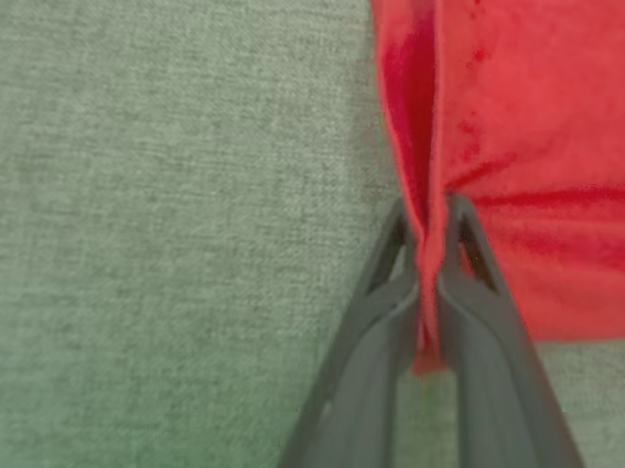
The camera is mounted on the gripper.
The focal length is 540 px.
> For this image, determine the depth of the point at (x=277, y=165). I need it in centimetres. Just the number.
11.0
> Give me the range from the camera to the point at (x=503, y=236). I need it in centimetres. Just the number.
10.3
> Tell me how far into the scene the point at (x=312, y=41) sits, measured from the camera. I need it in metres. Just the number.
0.120
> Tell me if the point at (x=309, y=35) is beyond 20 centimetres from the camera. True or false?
False
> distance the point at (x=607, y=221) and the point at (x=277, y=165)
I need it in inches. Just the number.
2.8
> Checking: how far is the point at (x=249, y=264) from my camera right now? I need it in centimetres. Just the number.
10.4
